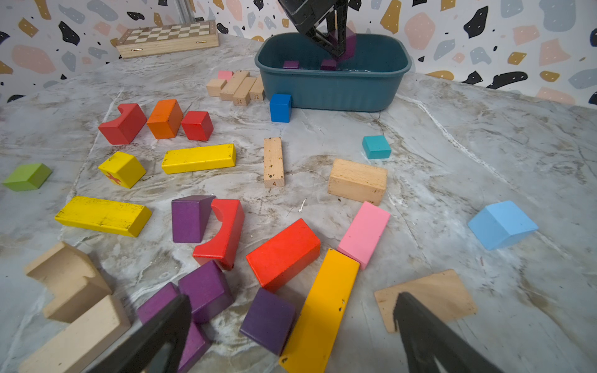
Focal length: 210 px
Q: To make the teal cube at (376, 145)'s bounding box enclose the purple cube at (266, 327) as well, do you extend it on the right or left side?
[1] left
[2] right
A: [1] left
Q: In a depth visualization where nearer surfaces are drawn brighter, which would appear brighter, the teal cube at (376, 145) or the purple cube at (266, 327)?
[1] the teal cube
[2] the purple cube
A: [2] the purple cube
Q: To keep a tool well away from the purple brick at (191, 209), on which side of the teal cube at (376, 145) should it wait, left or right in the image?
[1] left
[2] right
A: [2] right
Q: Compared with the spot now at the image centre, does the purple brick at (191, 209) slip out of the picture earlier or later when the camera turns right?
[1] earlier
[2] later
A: [1] earlier
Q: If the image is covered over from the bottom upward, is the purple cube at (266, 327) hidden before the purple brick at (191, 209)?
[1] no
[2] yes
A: [2] yes
